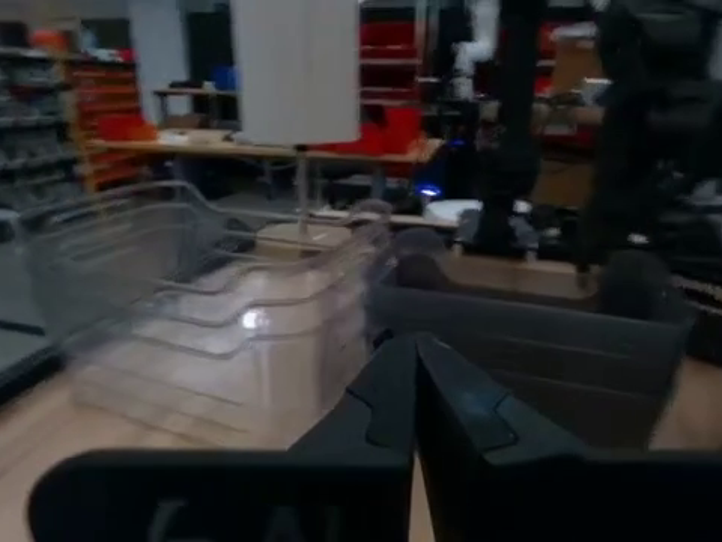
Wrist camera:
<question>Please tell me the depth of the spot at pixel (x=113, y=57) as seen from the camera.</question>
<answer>4.65 m.</answer>
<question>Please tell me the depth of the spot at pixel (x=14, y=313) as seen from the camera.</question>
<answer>2.97 m.</answer>
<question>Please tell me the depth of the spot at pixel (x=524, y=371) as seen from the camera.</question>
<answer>0.30 m.</answer>
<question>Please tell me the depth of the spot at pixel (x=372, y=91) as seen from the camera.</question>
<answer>5.00 m.</answer>
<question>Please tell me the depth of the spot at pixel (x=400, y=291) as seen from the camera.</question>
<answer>0.31 m.</answer>
